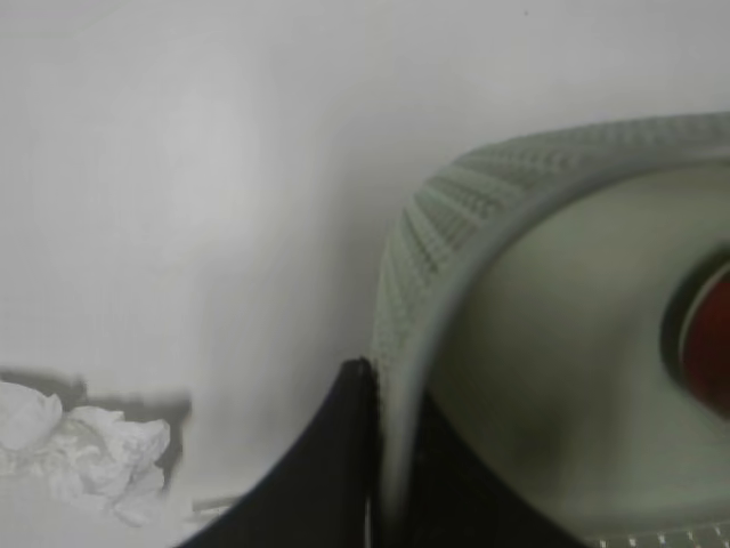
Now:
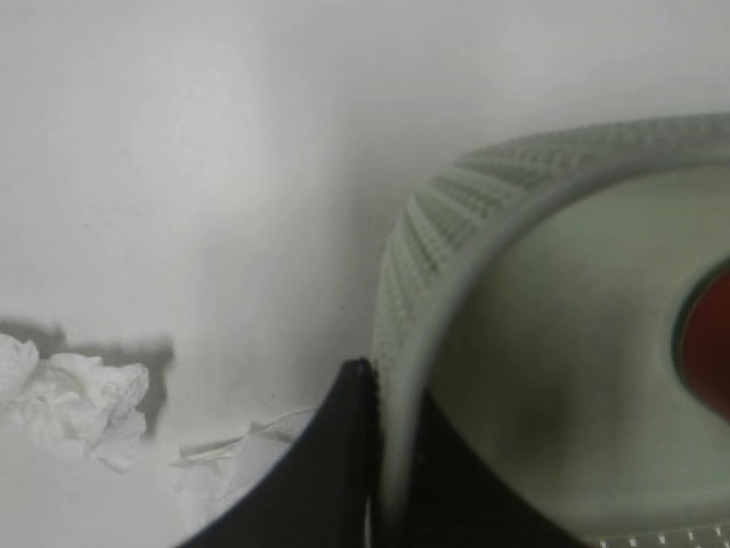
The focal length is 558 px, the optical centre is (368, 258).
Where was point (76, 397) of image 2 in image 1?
[96, 451]
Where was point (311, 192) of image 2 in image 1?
[332, 253]
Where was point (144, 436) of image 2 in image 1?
[160, 491]
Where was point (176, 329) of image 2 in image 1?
[195, 383]
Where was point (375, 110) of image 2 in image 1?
[395, 177]
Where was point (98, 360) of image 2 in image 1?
[120, 414]
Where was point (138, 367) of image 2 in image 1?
[160, 423]
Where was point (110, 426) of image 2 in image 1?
[131, 482]
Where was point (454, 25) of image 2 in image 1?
[470, 101]
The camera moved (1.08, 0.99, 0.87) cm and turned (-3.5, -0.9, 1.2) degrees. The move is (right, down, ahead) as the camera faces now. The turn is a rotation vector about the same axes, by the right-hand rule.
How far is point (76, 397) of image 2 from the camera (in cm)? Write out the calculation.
Match in image 1: (96, 451)
Lens distortion: small
With the camera's turn undone = (96, 451) rotated by (3.5, 0.9, -1.2) degrees = (115, 418)
Shift in x = 115 - 76 = 39 px
Pixels from centre = 115 - 368 = -253 px
Depth = (focal length * move right - pixels from centre * move ahead) / shift = (558 * 1.08 - (-253) * 0.87) / 39 = (602.64 - (-220.11)) / 39 = 822.75 / 39 = 21.1 cm
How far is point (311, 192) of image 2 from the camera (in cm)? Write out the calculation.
Match in image 1: (332, 253)
Lens distortion: small
With the camera's turn undone = (332, 253) rotated by (3.5, 0.9, -1.2) degrees = (340, 220)
Shift in x = 340 - 311 = 29 px
Pixels from centre = 340 - 368 = -28 px
Depth = (focal length * move right - pixels from centre * move ahead) / shift = (558 * 1.08 - (-28) * 0.87) / 29 = (602.64 - (-24.36)) / 29 = 627 / 29 = 21.6 cm
